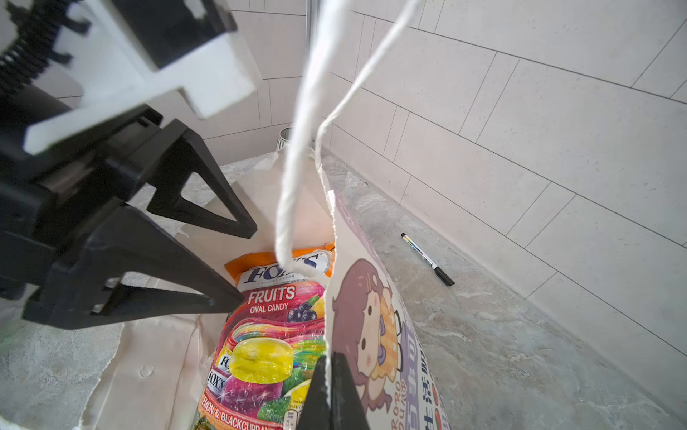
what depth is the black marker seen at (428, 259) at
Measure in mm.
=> about 502 mm
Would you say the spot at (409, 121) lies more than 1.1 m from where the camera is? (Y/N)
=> N
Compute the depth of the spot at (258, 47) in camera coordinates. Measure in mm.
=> about 615 mm
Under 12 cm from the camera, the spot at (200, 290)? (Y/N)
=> N
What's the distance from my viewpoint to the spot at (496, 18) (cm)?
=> about 38.1 cm
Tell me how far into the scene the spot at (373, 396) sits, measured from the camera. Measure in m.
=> about 0.107 m
